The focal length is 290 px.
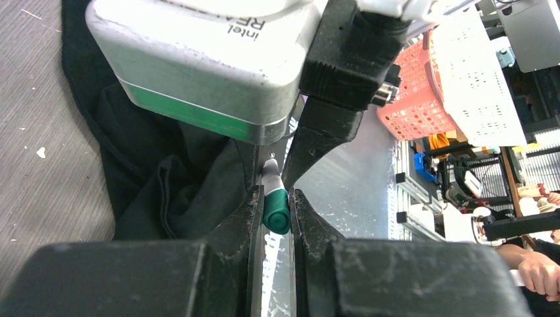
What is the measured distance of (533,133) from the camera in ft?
8.61

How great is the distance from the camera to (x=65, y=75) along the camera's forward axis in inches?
11.92

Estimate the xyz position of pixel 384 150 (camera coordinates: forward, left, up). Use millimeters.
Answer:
(777, -284, 27)

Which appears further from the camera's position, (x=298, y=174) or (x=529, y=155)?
(x=529, y=155)

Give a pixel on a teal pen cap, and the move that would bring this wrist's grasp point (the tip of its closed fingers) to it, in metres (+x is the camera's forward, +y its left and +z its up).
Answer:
(277, 211), offset (-0.029, -0.001, -0.004)

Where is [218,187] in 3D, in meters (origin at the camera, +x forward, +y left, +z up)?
(0.299, 0.064, -0.029)

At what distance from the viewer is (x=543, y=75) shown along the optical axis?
3.69 m

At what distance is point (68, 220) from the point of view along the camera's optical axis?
0.28 metres

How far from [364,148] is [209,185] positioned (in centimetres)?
50.5

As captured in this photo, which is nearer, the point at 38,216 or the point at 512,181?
the point at 38,216

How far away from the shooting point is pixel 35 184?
10.55 inches

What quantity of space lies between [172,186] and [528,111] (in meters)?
4.96

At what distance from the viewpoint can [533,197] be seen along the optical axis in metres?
2.15

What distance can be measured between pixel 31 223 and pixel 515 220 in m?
1.03

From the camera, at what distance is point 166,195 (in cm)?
27.7

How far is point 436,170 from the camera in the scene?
10.308ft

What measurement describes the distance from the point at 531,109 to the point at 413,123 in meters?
4.28

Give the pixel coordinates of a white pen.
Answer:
(270,170)

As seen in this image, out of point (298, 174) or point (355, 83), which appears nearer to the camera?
point (355, 83)
